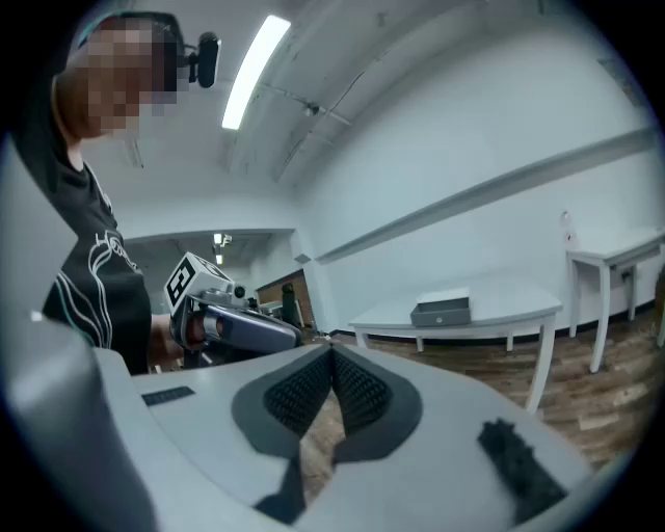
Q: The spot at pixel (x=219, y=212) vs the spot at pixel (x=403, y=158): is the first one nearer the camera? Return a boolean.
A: False
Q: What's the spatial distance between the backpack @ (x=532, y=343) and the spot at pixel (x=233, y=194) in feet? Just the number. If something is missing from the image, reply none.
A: none
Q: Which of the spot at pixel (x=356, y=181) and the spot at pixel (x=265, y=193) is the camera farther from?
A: spot at pixel (x=265, y=193)
